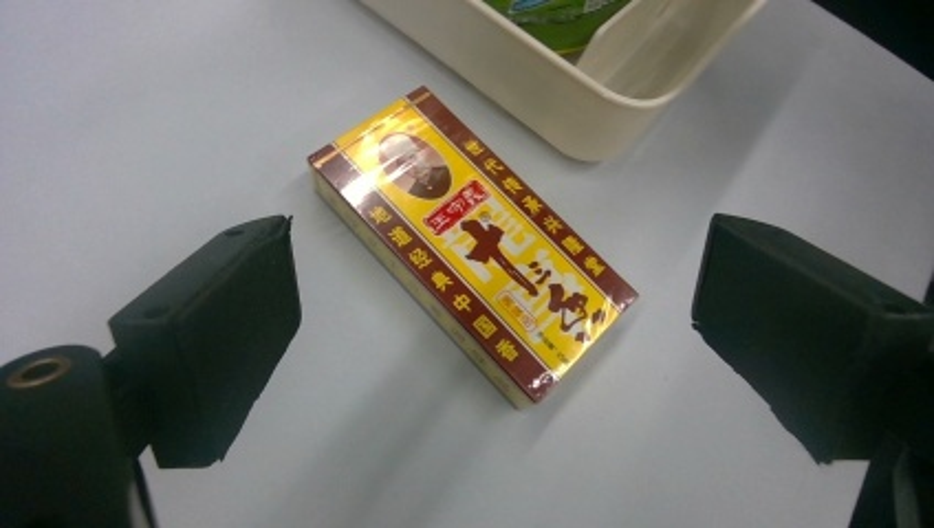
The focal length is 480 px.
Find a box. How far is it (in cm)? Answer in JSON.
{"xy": [503, 273], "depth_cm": 17.1}
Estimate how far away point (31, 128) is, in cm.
18.5
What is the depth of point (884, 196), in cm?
25.4
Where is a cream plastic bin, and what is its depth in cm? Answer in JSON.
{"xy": [589, 104], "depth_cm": 18.3}
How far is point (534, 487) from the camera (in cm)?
16.7
